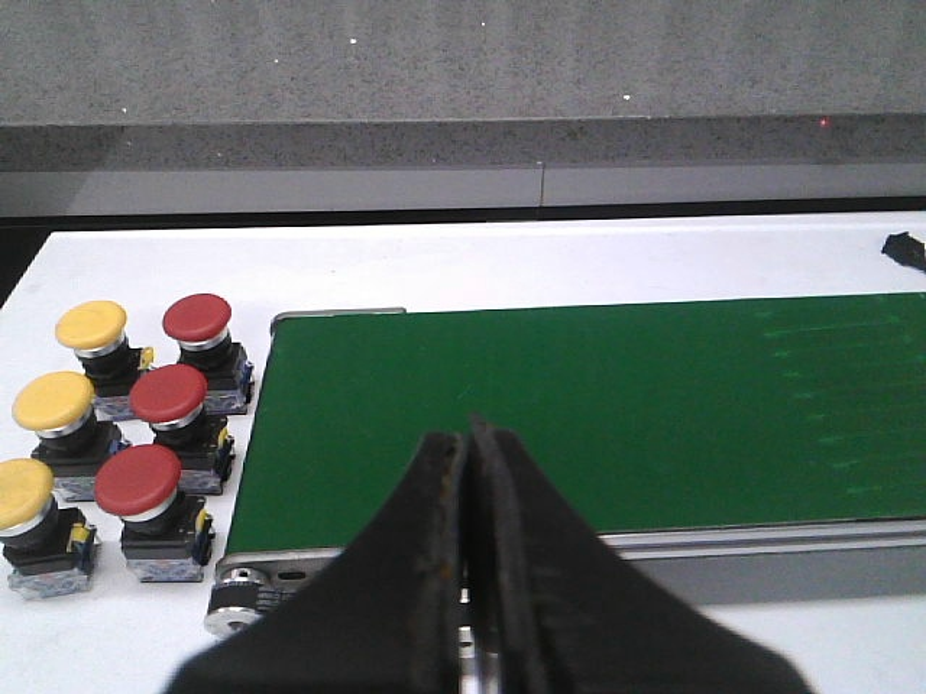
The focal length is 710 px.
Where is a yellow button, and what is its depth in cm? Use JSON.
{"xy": [94, 324], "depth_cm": 41.1}
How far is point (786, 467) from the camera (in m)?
0.336
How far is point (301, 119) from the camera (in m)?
0.537
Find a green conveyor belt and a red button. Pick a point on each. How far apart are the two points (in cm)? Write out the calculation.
Green conveyor belt: at (750, 411), depth ≈ 36.1 cm
Red button: at (136, 480), depth ≈ 32.9 cm
Gap across the image ≈ 29.7 cm
Depth gap = 36.1 - 32.9 = 3.2 cm
Straight-line distance = √(gap across the image² + depth gap²) = √(29.7² + 3.2²) = 29.9 cm
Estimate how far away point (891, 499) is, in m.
0.323
